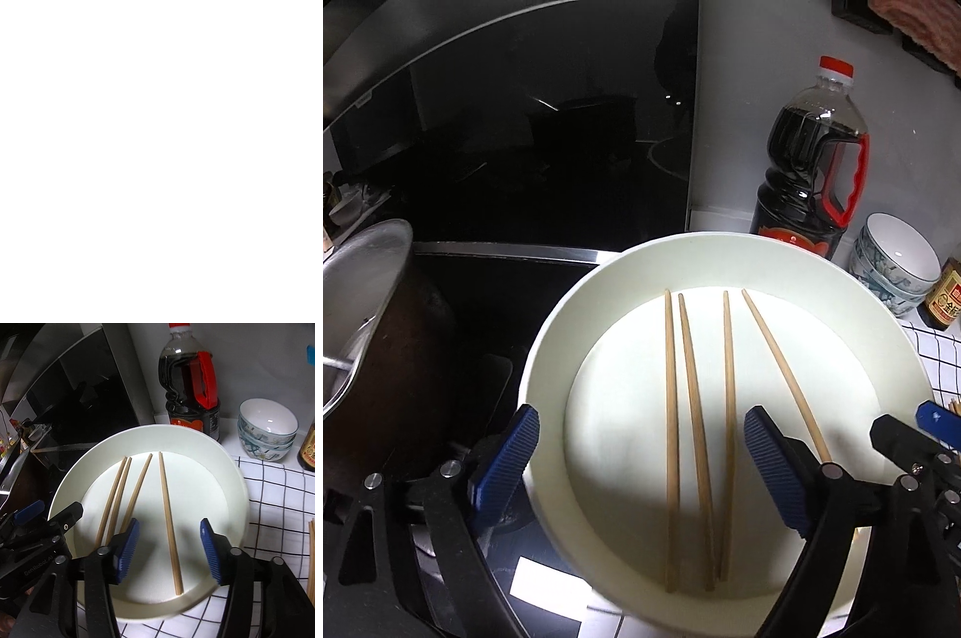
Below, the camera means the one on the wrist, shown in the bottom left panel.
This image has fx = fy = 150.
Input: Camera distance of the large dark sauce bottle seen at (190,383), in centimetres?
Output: ~19.2 centimetres
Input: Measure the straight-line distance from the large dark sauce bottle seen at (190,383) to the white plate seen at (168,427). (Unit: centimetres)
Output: ~8.3 centimetres
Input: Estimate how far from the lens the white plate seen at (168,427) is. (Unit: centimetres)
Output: ~23.9 centimetres
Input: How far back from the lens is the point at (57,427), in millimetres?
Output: ~418 millimetres
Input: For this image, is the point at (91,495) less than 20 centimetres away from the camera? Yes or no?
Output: No
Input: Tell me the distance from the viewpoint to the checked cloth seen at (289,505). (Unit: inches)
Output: ~6.9 inches
